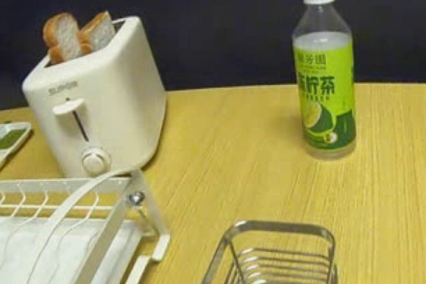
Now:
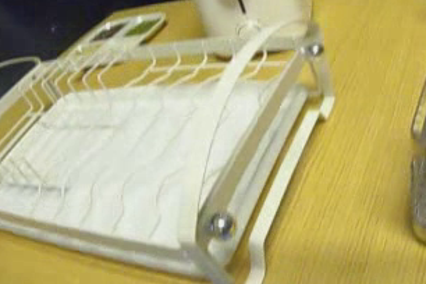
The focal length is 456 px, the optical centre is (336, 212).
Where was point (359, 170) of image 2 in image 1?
out of view
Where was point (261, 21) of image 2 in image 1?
[102, 145]
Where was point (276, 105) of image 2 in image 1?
[97, 259]
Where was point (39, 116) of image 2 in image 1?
out of view
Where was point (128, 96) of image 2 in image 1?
out of view
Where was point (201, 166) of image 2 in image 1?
out of view
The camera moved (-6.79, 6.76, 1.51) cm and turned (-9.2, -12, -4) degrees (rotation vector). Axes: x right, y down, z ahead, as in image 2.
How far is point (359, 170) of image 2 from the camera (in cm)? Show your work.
In image 1: out of view, so can't triangulate
Estimated depth ≈ 35.0 cm
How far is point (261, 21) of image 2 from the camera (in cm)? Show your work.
In image 1: (102, 145)
Lens distortion: too large to triangulate
Estimated depth ≈ 45.8 cm
